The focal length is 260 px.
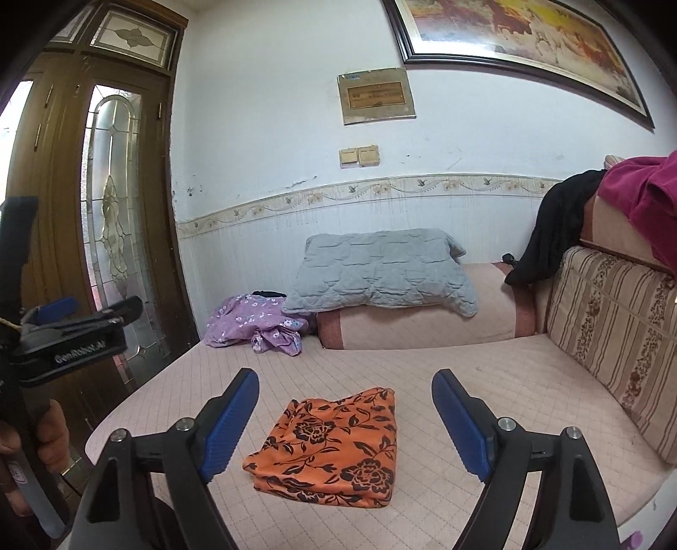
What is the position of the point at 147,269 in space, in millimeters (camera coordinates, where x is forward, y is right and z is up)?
(1049, -993, 146)

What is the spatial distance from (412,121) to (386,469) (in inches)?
48.37

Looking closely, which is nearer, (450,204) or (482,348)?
(482,348)

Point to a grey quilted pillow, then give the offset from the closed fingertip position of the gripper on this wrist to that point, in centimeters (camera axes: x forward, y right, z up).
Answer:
(381, 271), offset (71.3, 12.4, 12.3)

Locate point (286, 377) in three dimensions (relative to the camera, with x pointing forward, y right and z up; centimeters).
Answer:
(73.1, -16.6, -23.4)

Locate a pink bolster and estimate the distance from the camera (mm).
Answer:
[423, 322], 839 mm

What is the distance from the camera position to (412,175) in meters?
1.005

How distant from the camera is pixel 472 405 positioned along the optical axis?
0.295 ft

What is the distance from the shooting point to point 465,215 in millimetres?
1003

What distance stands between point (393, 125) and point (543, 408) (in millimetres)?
1170

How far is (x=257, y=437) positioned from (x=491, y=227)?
1.159 metres

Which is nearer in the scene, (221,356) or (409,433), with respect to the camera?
(409,433)

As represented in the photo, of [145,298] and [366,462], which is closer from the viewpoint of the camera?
[366,462]

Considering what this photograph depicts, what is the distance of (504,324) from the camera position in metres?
0.782

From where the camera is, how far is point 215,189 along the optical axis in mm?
1207

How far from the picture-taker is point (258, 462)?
0.340 m

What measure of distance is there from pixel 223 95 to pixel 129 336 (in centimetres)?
138.0

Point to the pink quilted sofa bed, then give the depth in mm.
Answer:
(487, 381), 582 mm

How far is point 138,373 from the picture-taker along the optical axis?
0.936m

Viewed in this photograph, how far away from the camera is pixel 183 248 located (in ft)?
4.198

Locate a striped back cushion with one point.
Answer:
(614,339)
